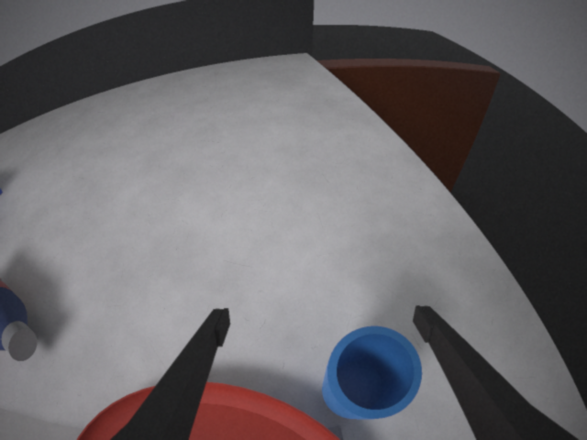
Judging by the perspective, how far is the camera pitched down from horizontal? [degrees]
49°
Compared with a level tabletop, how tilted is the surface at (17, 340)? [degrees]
90°
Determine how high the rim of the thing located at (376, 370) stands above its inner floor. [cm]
5.1 cm
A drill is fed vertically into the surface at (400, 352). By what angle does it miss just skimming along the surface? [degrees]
3°
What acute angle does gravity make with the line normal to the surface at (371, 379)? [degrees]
0°
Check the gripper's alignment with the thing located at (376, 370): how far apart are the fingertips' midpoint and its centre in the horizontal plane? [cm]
3.4 cm
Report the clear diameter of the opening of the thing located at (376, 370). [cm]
4.1 cm
